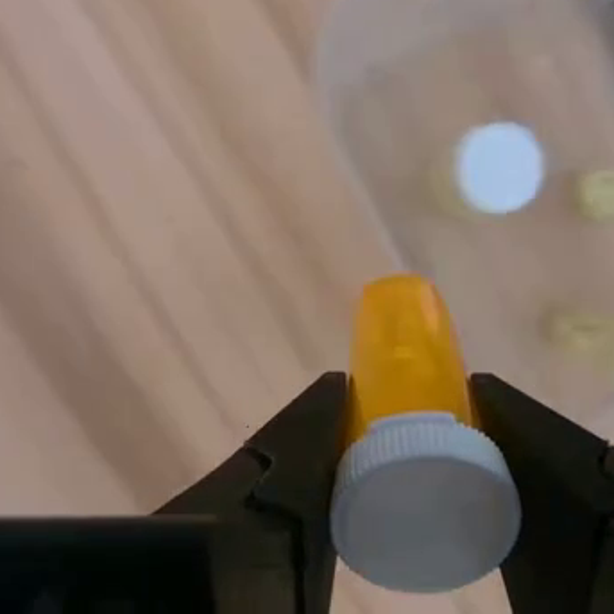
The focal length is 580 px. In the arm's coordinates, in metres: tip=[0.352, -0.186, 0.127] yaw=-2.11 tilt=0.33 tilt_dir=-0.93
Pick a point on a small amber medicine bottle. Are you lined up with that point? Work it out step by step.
Small amber medicine bottle: pixel (405, 344)
Spot straight below the gripper: (416, 392)
Error right in the image: about -0.003 m
Error up in the image: about 0.010 m
Image right, in the arm's axes = (cos(yaw), sin(yaw)) = (cos(-2.11), sin(-2.11)) = (-0.513, -0.858)
Image up, in the arm's axes = (-sin(yaw), cos(yaw)) = (0.858, -0.513)
Move = error right * image right + error up * image up = -0.003 * (-0.513, -0.858) + 0.010 * (0.858, -0.513) = (0.010, -0.003) m
New position = tip + move = (0.352, -0.186) + (0.010, -0.003) = (0.362, -0.189) m
Distance to move = sqrt(0.010^2 + (-0.003)^2) = 0.010 m
Lined up (within 0.02 m)? 0.010 < 0.02, so yes
